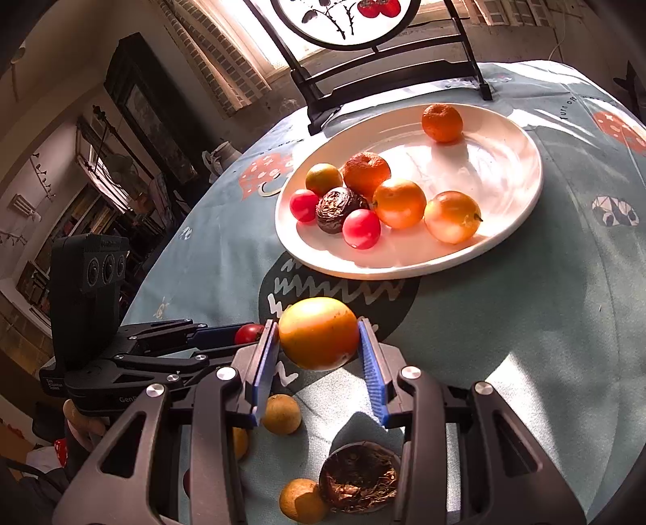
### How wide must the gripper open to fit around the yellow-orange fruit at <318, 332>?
3.6 centimeters

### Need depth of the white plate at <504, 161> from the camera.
16.4 centimeters

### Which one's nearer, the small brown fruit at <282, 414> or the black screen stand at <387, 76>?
The small brown fruit

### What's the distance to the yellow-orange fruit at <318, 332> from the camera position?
10.0 centimeters

